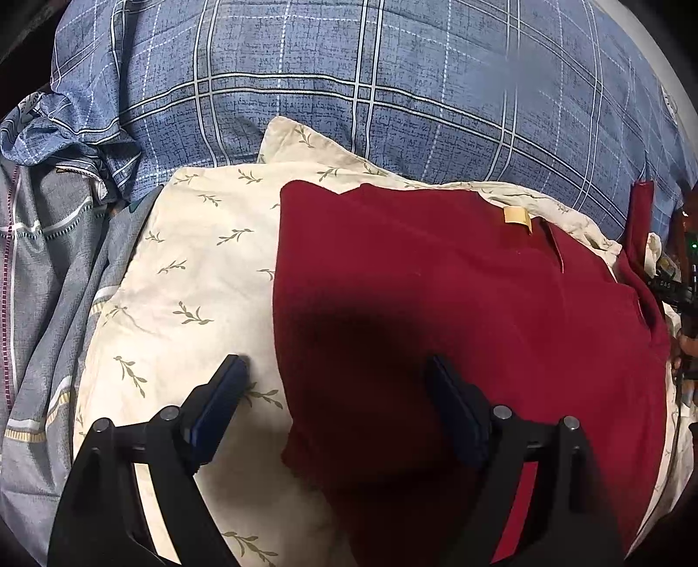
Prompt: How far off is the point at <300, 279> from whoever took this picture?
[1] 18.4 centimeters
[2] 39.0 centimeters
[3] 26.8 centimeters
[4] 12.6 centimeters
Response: 4

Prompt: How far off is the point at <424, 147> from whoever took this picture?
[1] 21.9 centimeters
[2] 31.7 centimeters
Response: 1

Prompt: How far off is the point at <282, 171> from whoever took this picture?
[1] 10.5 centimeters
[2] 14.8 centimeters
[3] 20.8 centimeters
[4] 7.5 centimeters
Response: 3

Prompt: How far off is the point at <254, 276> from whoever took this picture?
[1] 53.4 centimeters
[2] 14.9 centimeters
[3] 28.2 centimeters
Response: 2

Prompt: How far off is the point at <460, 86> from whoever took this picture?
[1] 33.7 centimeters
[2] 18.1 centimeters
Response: 2

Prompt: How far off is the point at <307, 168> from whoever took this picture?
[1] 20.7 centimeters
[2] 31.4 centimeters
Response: 1

